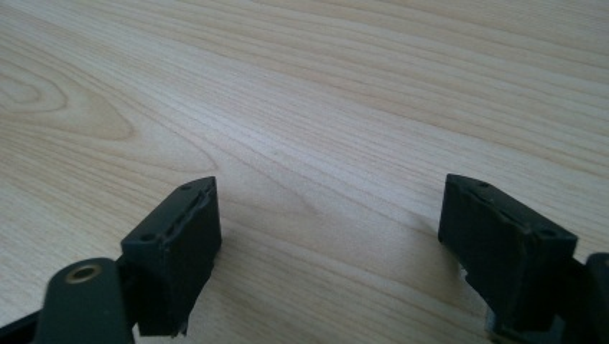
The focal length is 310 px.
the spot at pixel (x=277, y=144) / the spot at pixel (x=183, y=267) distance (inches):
3
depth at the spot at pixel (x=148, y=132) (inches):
5
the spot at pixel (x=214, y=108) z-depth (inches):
5
